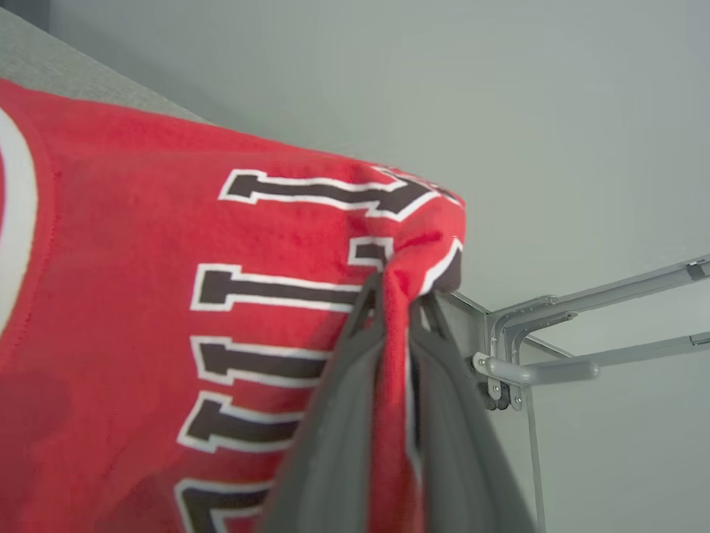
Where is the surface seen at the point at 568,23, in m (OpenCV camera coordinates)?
(0.217, -0.250, 0.337)

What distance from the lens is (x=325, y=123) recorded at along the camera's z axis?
0.49m

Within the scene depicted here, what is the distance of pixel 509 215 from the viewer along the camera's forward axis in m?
0.59

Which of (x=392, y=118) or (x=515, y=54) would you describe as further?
(x=392, y=118)

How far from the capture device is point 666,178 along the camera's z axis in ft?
1.55

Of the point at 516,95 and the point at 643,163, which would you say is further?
the point at 643,163

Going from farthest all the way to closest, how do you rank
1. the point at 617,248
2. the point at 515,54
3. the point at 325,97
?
the point at 617,248 > the point at 325,97 > the point at 515,54

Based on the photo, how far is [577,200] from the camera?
53.7 cm

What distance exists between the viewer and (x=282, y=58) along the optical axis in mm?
423

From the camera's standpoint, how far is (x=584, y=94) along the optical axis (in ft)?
1.30

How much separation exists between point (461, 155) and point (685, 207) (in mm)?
365

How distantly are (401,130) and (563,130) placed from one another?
215 mm

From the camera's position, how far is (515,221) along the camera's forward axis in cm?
60.1

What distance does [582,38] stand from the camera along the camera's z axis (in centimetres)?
34.6

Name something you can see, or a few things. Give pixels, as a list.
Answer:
- garment (112, 222)

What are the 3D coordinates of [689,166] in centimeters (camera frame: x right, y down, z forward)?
(47.5, -14.4, 44.9)

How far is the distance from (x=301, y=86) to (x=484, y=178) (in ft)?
0.94

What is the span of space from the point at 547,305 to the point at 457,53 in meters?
0.58
